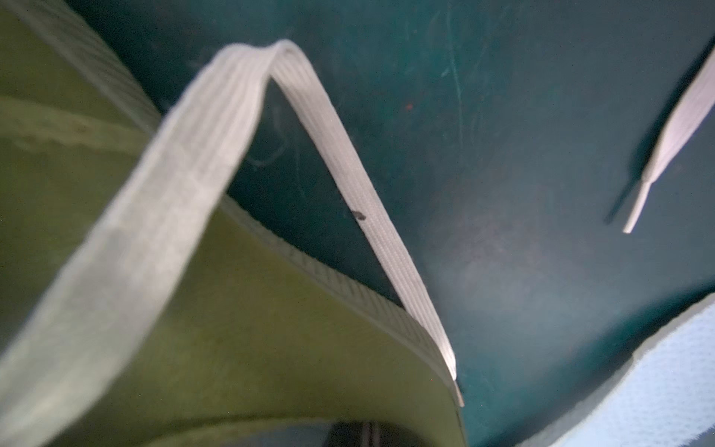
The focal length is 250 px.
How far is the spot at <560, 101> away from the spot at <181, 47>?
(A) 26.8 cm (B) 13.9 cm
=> (B) 13.9 cm
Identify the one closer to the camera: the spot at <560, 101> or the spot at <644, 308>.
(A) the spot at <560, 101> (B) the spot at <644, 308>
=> (A) the spot at <560, 101>
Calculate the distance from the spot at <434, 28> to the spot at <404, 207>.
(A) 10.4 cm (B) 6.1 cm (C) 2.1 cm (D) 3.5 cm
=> (B) 6.1 cm
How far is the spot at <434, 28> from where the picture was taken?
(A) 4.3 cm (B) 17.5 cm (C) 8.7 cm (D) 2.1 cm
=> (C) 8.7 cm
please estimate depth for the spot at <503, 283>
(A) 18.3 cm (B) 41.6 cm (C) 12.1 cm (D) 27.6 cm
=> (C) 12.1 cm
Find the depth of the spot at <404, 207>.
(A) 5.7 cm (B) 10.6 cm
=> (B) 10.6 cm
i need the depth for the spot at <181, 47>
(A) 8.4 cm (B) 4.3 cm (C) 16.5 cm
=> (A) 8.4 cm
